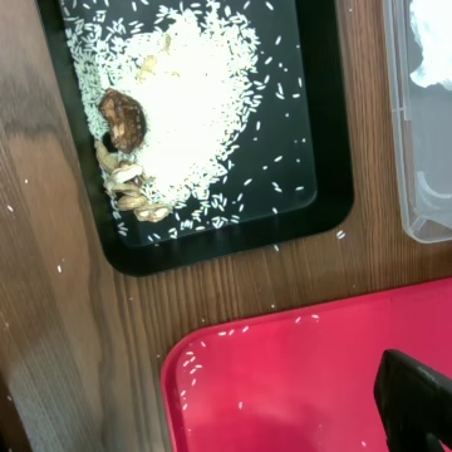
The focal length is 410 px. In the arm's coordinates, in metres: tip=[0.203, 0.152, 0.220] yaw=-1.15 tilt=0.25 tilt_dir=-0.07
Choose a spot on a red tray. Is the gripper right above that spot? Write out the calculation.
Red tray: at (269, 377)
Going straight down, the gripper lands at: (145, 201)
Error right in the picture ~ 0.114 m
Error up in the picture ~ -0.169 m
Picture right, in the arm's axes = (cos(yaw), sin(yaw)) = (cos(-1.15), sin(-1.15)) = (0.408, -0.913)
Picture up, in the arm's axes = (-sin(yaw), cos(yaw)) = (0.913, 0.408)
Move = error right * picture right + error up * picture up = 0.114 * (0.408, -0.913) + (-0.169) * (0.913, 0.408) = (-0.108, -0.173) m
Target = tip + move = (0.203, 0.152) + (-0.108, -0.173) = (0.095, -0.021) m
Length of the move = sqrt((-0.108)**2 + (-0.173)**2) = 0.204 m
Lined up (within 0.02 m)? 0.204 >= 0.02, so no
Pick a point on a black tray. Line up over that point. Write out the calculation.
Black tray: at (313, 211)
Going straight down, the gripper lands at: (145, 201)
Error right in the picture ~ 0.139 m
Error up in the picture ~ -0.011 m
Picture right, in the arm's axes = (cos(yaw), sin(yaw)) = (cos(-1.15), sin(-1.15)) = (0.408, -0.913)
Picture up, in the arm's axes = (-sin(yaw), cos(yaw)) = (0.913, 0.408)
Move = error right * picture right + error up * picture up = 0.139 * (0.408, -0.913) + (-0.011) * (0.913, 0.408) = (0.047, -0.131) m
Target = tip + move = (0.203, 0.152) + (0.047, -0.131) = (0.250, 0.021) m
Length of the move = sqrt(0.047**2 + (-0.131)**2) = 0.139 m
Lined up before moving (within 0.02 m)? 0.139 >= 0.02, so no
